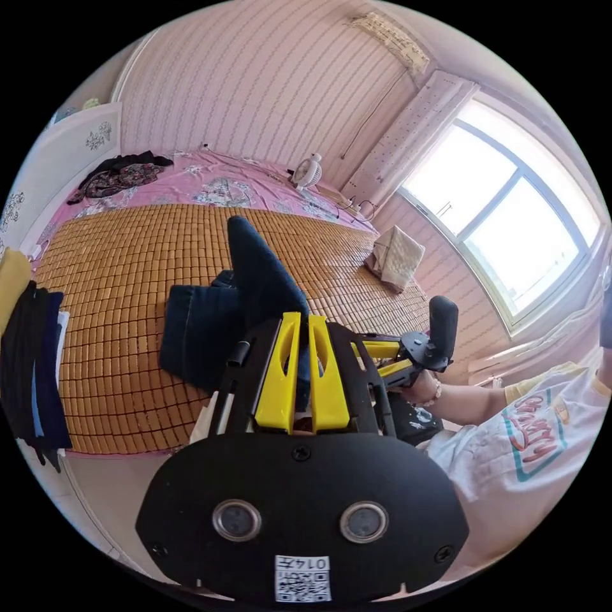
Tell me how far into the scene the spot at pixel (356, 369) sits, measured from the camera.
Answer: ~8.0 centimetres
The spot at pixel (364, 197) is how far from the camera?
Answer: ~162.7 centimetres
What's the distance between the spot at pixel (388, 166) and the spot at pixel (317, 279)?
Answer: ~173.7 centimetres
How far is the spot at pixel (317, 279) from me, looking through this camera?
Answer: ~62.4 centimetres
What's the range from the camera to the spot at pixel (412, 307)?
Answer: ~85.6 centimetres
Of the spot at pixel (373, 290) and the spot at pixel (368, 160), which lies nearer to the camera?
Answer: the spot at pixel (373, 290)
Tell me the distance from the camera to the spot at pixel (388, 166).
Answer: ~135.2 centimetres
